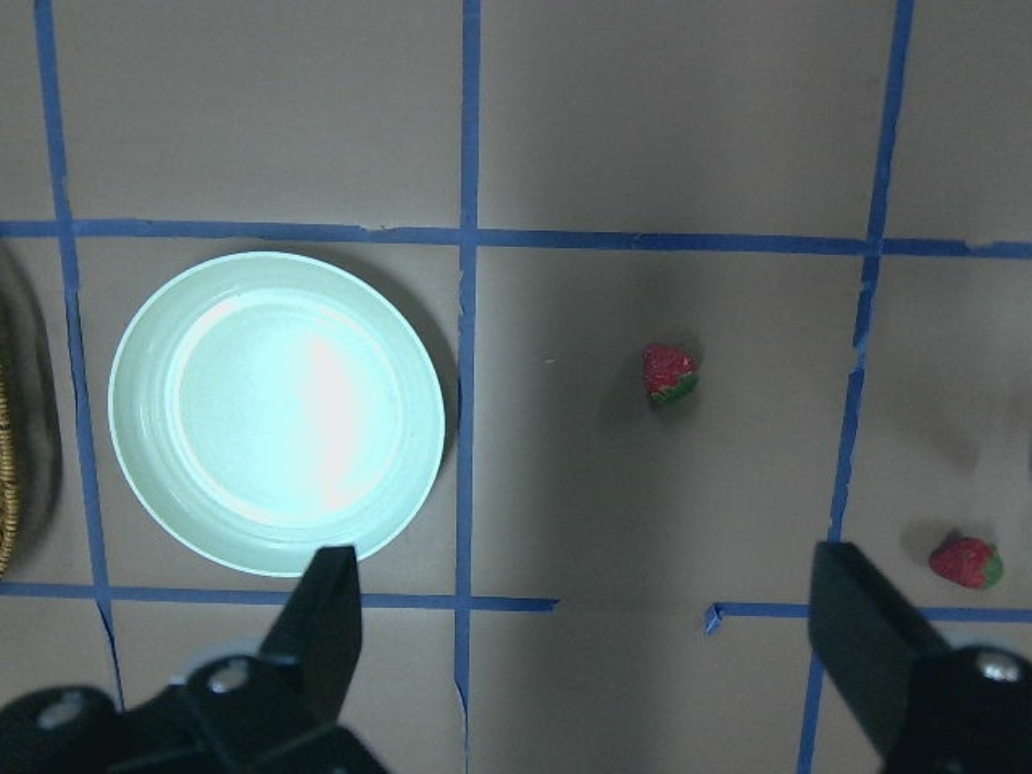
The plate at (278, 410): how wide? It's about 198 mm across.
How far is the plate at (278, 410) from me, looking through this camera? 463 mm from the camera.
